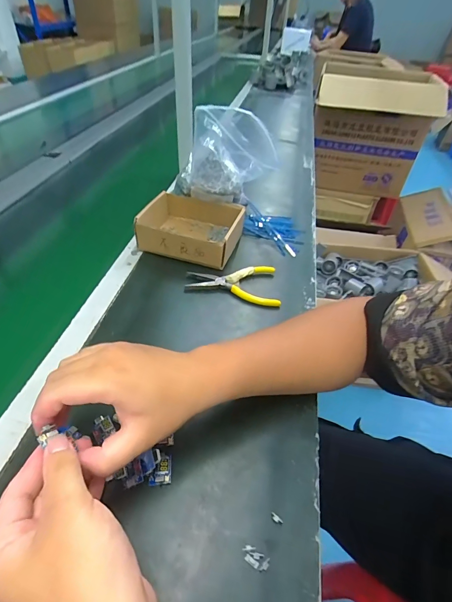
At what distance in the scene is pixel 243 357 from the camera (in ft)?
1.019

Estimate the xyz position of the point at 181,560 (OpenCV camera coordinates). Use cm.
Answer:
(-3.8, 22.2, 25.2)

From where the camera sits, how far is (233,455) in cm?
33.0

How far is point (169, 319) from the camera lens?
0.479m

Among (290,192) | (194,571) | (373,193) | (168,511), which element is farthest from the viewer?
(373,193)

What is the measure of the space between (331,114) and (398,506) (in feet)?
5.260

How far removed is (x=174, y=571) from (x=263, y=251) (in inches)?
20.49

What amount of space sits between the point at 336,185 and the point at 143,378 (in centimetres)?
182.2

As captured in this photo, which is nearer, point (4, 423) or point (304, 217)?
point (4, 423)

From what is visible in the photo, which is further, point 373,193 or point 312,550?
point 373,193

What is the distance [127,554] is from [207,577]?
0.382 feet

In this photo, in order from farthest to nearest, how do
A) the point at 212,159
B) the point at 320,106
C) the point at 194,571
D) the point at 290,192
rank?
the point at 320,106
the point at 290,192
the point at 212,159
the point at 194,571

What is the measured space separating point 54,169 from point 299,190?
66.1 cm

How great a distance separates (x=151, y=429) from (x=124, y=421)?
22mm

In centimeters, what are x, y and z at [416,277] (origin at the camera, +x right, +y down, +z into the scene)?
(70.6, -7.4, 128.7)

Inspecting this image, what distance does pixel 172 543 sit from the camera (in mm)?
260

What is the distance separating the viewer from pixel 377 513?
483mm

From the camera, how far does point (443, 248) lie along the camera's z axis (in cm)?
137.3

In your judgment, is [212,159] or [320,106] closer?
[212,159]

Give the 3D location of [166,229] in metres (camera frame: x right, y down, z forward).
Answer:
(-0.118, -0.133, 0.663)

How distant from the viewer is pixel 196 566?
250 millimetres

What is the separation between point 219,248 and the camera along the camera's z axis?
554 millimetres

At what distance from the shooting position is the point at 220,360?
300 millimetres
